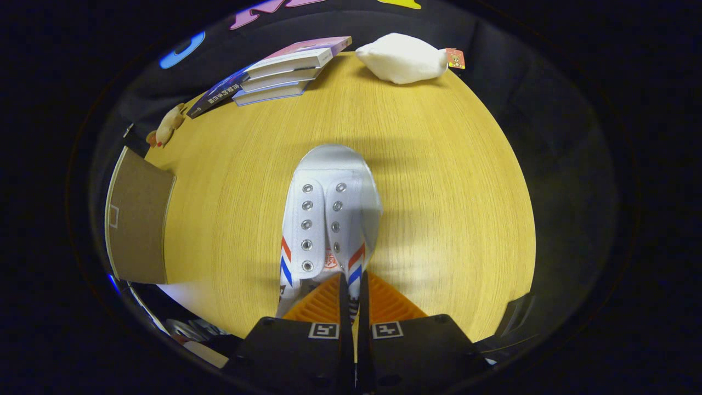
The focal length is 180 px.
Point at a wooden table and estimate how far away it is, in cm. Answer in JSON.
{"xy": [439, 181], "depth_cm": 20.1}
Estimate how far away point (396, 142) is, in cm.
22.3
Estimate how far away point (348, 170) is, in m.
0.166
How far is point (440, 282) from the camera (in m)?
0.162
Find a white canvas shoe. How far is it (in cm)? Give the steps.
Pixel: (329, 203)
Opposite edges: (282, 228), (378, 235)
Size in the image = √((378 − 282)² + (235 − 228)²) = 96 px
True size ≈ 8.3 cm
Distance = focal length × true size ÷ size in the image = 180 × 8.3 ÷ 96 = 15.6 cm
